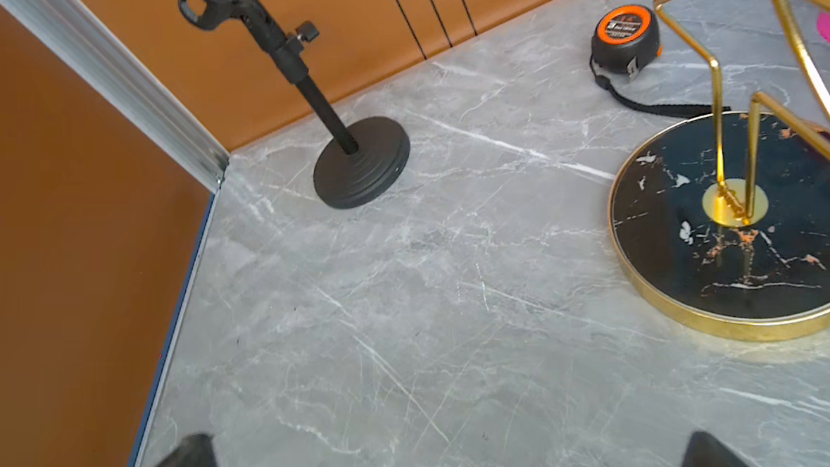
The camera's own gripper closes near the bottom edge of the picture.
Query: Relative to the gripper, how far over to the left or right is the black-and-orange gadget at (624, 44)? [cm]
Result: Roughly 14.9 cm right.
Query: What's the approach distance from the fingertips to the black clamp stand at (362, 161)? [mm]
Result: About 380 mm along the axis.
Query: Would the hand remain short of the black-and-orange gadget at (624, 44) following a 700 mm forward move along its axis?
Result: Nope
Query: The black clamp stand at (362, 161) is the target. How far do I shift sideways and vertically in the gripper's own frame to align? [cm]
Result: Go 9.3 cm left and 10.5 cm down.
